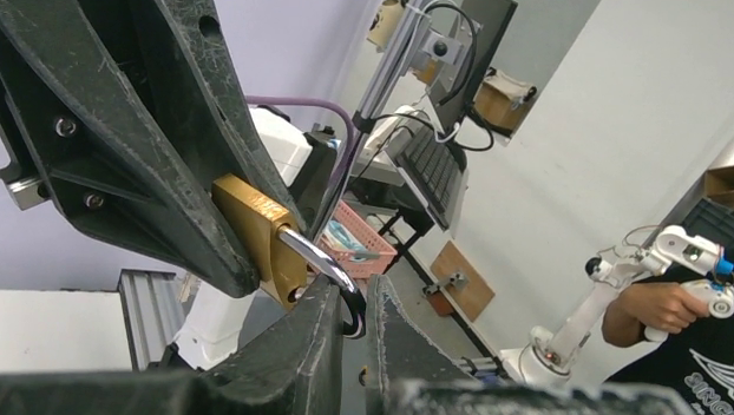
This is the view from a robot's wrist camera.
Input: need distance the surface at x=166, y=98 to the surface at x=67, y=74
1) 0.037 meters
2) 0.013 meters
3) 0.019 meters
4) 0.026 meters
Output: 1
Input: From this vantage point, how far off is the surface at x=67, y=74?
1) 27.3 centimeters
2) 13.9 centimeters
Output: 2
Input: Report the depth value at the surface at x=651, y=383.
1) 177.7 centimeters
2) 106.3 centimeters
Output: 2
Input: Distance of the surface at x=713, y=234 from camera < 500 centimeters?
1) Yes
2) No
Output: 1
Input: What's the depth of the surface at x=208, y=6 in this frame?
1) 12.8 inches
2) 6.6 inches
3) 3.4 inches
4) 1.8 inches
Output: 2
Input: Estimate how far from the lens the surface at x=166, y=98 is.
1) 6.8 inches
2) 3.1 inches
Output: 1
